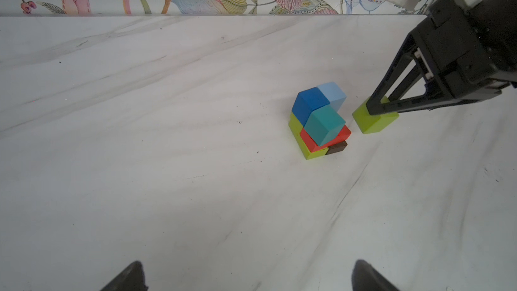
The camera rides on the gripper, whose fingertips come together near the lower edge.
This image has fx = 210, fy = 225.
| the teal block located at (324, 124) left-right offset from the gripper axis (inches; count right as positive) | 3.5 |
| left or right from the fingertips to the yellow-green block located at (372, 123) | right |
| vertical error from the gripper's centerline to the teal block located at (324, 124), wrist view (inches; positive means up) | 0.2 |
